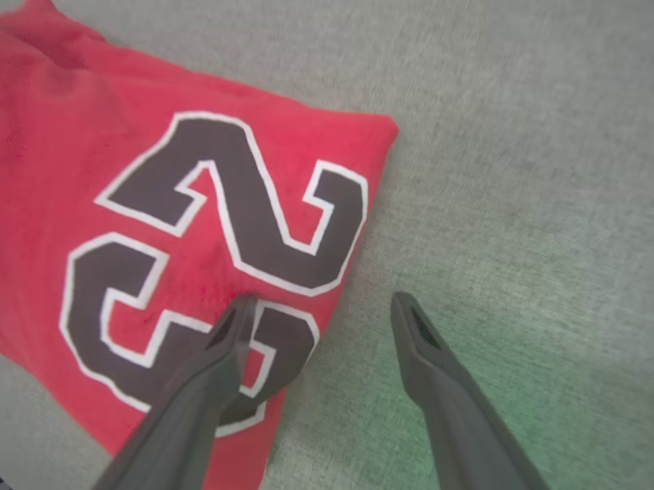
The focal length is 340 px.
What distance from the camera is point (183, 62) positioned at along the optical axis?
0.165 meters

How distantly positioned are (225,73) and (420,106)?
3.64 inches

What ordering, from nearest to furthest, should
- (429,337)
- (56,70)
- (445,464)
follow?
(445,464)
(429,337)
(56,70)

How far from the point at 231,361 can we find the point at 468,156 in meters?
0.109

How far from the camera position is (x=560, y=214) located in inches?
4.65

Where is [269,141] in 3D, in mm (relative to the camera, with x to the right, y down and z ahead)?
(-18, -33, 106)

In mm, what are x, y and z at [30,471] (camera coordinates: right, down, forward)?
(-150, 116, 158)

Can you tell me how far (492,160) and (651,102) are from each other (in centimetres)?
6.1

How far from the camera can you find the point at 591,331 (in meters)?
0.110

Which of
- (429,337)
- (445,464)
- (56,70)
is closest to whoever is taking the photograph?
(445,464)

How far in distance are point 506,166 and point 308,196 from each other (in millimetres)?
76

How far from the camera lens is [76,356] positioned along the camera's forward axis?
0.315 feet

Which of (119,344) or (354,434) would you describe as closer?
(119,344)

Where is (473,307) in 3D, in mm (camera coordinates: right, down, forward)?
(51, 22, 119)

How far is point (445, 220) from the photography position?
4.92 inches

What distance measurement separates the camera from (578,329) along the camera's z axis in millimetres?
111

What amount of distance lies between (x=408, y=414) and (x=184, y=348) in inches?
3.10

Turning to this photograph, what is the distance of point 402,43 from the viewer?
143mm

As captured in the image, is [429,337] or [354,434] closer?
[429,337]

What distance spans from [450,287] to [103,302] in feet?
0.364

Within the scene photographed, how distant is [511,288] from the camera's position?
117 mm

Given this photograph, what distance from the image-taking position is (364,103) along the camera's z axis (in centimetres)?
14.0
